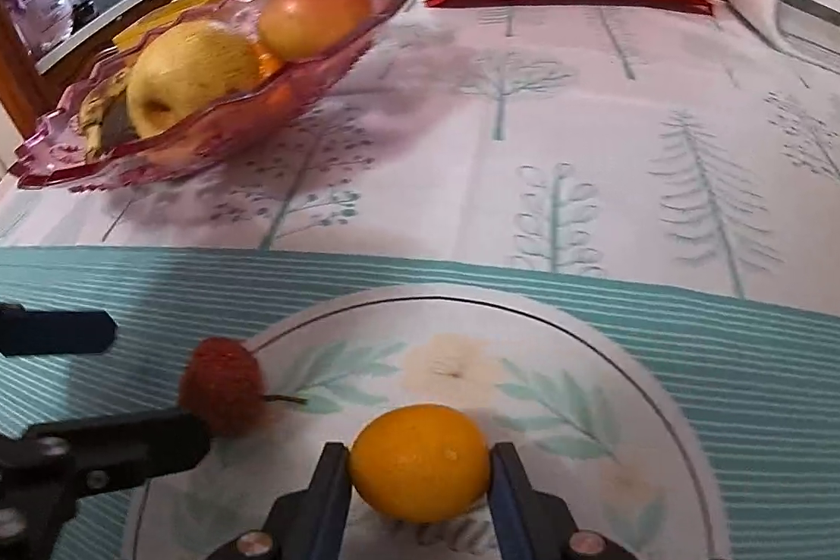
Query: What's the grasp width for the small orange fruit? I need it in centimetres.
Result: 3.4
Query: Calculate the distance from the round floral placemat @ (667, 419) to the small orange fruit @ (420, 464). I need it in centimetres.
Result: 8.7
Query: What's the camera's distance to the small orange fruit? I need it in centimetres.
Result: 10.5
